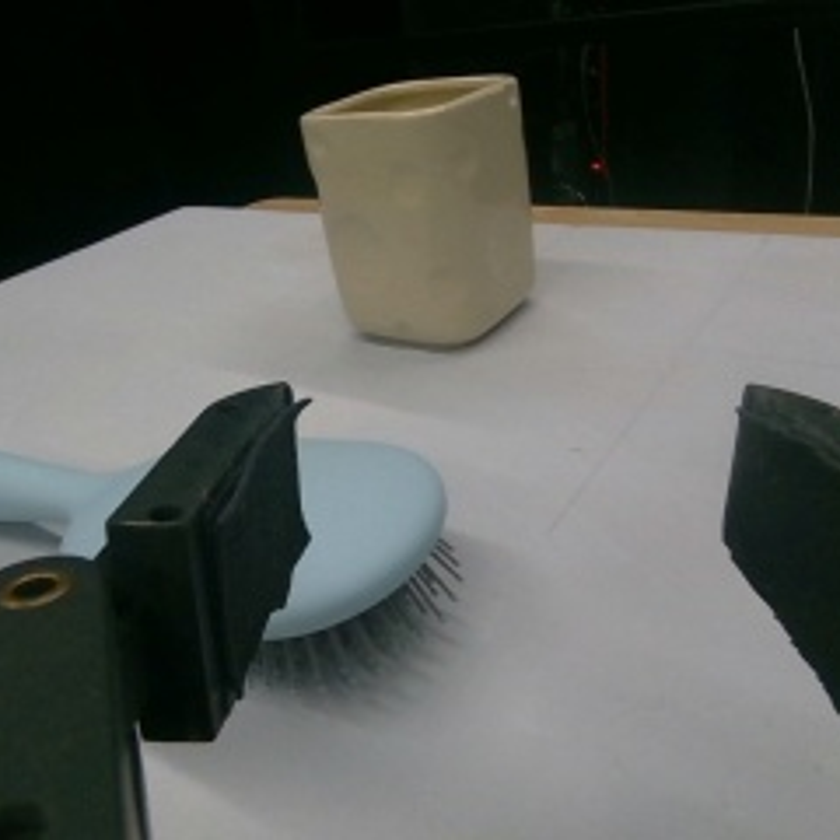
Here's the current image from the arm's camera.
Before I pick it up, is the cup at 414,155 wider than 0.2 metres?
Nope.

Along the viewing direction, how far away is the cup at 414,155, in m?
About 0.30 metres.

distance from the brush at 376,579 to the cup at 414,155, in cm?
About 19 centimetres.

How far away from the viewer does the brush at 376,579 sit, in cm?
About 17 centimetres.

